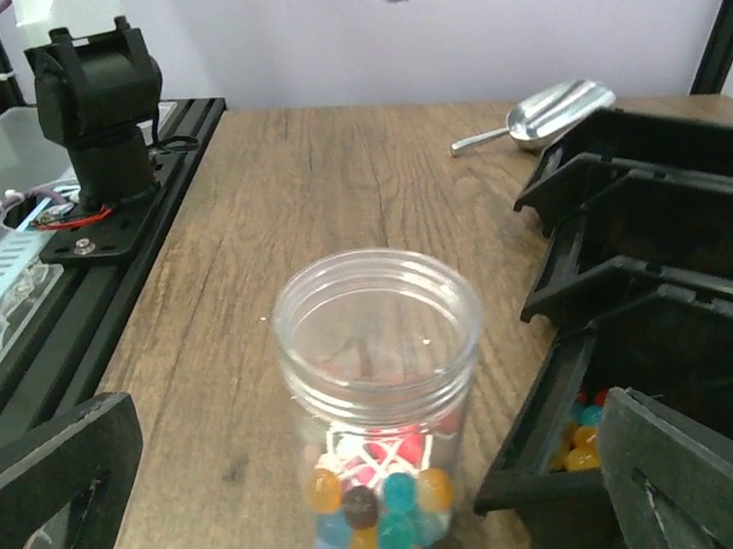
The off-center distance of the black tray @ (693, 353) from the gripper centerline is 0.154 meters to the right.
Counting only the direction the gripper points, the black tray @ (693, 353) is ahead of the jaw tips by 0.119 meters.
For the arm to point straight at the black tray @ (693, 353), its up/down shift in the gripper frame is 0.075 meters down.
